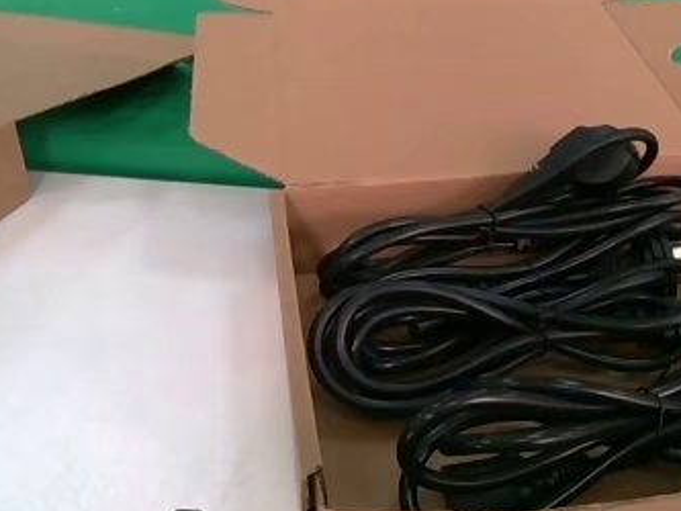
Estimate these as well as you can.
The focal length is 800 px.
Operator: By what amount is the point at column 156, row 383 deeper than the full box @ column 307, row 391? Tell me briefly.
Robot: Estimated 8.1cm.
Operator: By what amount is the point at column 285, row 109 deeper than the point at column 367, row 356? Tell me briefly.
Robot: Estimated 9.6cm.
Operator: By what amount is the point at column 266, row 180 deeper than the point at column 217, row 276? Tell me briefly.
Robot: Estimated 7.1cm.
